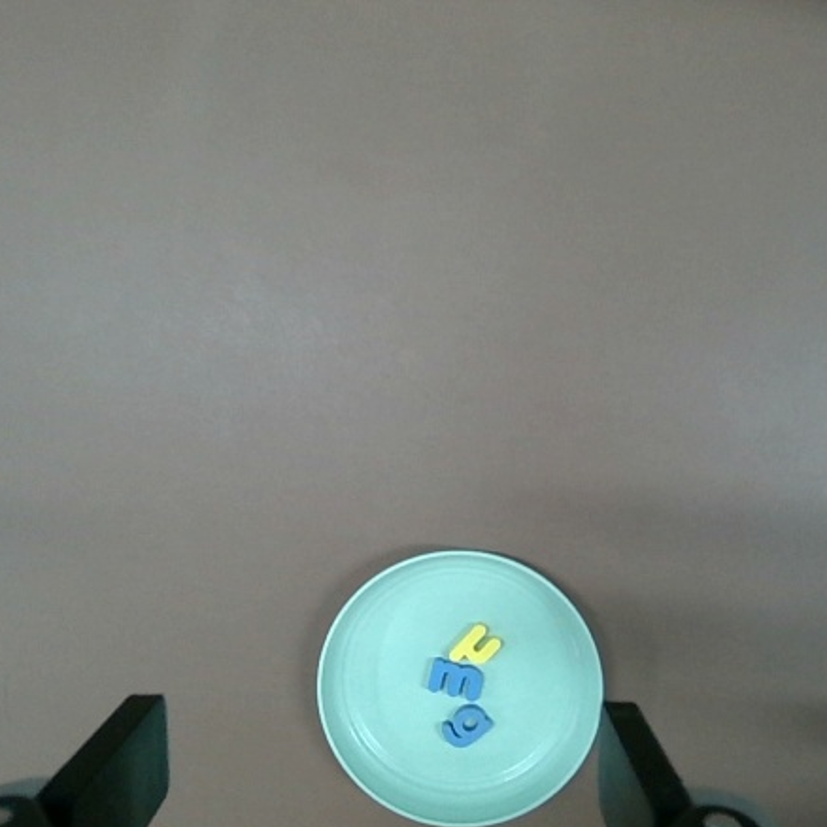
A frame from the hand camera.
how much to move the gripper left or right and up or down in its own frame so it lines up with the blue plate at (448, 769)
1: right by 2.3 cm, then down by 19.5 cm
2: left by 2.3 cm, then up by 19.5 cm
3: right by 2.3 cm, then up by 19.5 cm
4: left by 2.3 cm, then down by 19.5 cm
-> 1
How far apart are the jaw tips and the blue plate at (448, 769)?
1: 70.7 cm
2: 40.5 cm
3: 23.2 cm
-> 2
